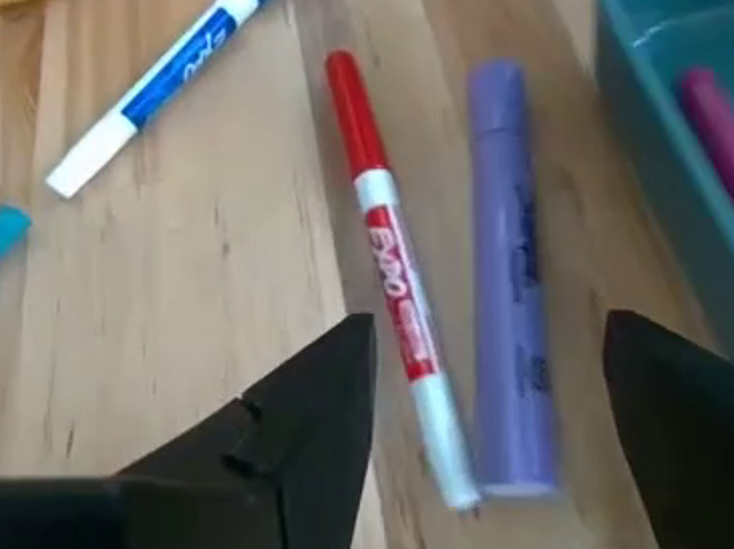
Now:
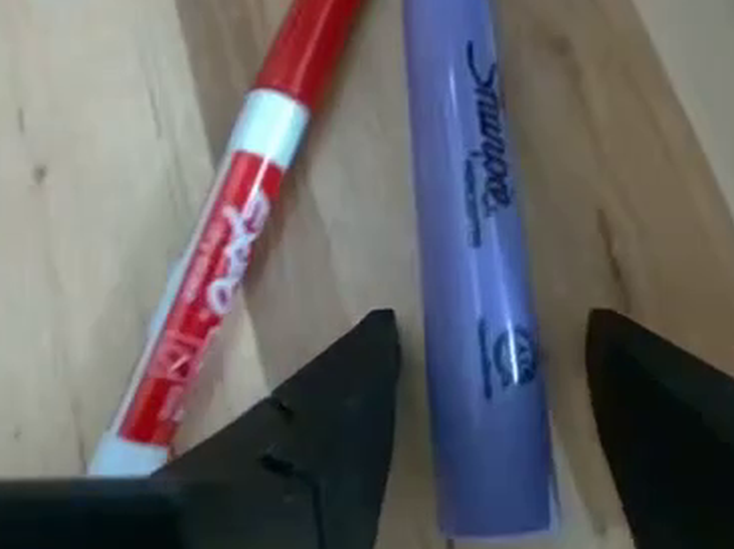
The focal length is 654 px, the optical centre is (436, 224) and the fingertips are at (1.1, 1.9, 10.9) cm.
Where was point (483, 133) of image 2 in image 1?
[524, 236]
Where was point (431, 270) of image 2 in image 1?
[483, 315]
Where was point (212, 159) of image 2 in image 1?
[334, 243]
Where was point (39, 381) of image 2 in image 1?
[218, 377]
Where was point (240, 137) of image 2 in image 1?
[362, 204]
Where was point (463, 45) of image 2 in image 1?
[512, 182]
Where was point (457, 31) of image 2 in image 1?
[506, 172]
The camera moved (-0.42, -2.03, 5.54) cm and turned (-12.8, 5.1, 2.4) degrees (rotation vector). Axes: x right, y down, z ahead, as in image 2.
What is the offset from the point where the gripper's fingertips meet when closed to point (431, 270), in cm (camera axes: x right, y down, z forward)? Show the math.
Same point in image 1: (483, 315)
Lens distortion: small
Without the rotation = (483, 315) rotated by (12.8, -5.1, -2.4) degrees = (425, 167)
Disparity in y = 167 - 270 = -103 px
Pixels from centre = 167 - 224 = -57 px
Depth = (focal length * move down - pixels from centre * move ahead) / disparity = (654 * (-2.03) - (-57) * 5.54) / (-103) = (-1327.62 - (-315.78)) / (-103) = -1011.84 / (-103) = 9.8 cm
Right of the camera = (x - centre x) * depth / focal length = (431 - 436) * 9.8 / 654 = -0.1 cm
Down from the camera = (y - centre y) * depth / focal length = (270 - 224) * 9.8 / 654 = 0.7 cm
Offset = (right, down, depth) - fingertips = (-0.1, 0.7, 9.8) - (1.1, 1.9, 10.9) = (-1.2, -1.2, -1.1) cm
If I closed now, would that point be between the fingertips? maybe
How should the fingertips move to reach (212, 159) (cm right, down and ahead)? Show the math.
Same point in image 1: (334, 243)
Lens distortion: small
Without the rotation = (334, 243) rotated by (12.8, -5.1, -2.4) degrees = (268, 100)
Disparity in y = 100 - 159 = -59 px
Pixels from centre = 100 - 224 = -124 px
Depth = (focal length * move down - pixels from centre * move ahead) / disparity = (654 * (-2.03) - (-124) * 5.54) / (-59) = (-1327.62 - (-686.96)) / (-59) = -640.66 / (-59) = 10.9 cm
Right of the camera = (x - centre x) * depth / focal length = (212 - 436) * 10.9 / 654 = -3.7 cm
Down from the camera = (y - centre y) * depth / focal length = (159 - 224) * 10.9 / 654 = -1.1 cm
Offset = (right, down, depth) - fingertips = (-3.7, -1.1, 10.9) - (1.1, 1.9, 10.9) = (-4.8, -3.0, 0.0) cm
If I closed now, would that point be between the fingertips? no
